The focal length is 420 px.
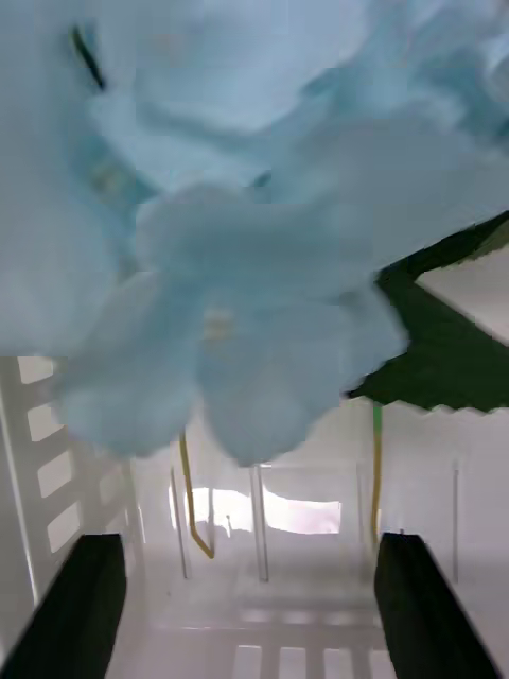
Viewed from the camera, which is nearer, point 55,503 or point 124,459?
point 55,503

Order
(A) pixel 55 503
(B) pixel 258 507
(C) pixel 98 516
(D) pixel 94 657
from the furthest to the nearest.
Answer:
1. (B) pixel 258 507
2. (C) pixel 98 516
3. (A) pixel 55 503
4. (D) pixel 94 657

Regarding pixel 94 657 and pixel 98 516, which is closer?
pixel 94 657

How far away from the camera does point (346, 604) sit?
244 millimetres

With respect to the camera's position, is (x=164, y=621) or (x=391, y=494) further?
(x=164, y=621)

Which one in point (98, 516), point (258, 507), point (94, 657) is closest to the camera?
point (94, 657)

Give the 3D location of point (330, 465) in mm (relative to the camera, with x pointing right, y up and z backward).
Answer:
(44, -71, -233)

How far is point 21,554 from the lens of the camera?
0.166 metres

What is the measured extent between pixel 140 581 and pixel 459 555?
18.9 centimetres

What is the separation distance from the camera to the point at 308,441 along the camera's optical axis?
233mm

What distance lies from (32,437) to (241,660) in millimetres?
178

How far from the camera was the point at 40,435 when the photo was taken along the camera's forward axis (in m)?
0.179

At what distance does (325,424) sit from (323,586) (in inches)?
3.94

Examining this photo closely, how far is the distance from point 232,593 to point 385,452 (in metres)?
0.129

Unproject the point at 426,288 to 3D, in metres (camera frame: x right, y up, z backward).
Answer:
(0.090, 0.027, -0.213)

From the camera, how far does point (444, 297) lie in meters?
0.212

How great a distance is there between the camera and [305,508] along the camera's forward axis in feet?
0.784

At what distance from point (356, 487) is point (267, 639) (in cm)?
10.8

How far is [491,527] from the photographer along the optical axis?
0.738 ft

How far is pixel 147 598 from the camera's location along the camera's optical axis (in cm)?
25.9

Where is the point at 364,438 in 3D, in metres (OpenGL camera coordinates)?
(0.062, -0.055, -0.228)

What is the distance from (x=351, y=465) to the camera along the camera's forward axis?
0.232 meters

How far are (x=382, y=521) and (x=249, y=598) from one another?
0.095 metres
